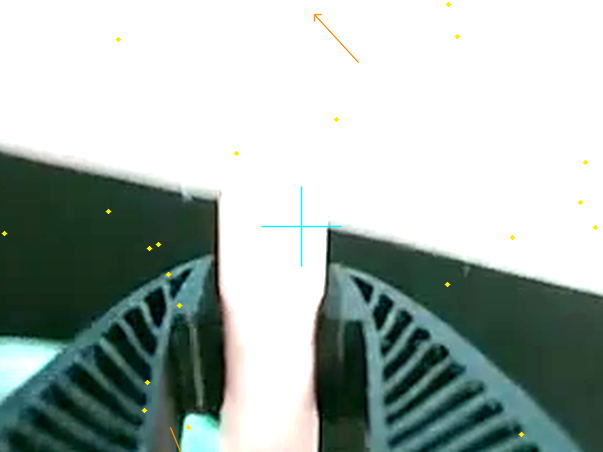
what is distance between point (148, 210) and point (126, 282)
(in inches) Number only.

2.3

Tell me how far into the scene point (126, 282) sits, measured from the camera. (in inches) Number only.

21.9

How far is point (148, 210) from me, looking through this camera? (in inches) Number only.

23.5

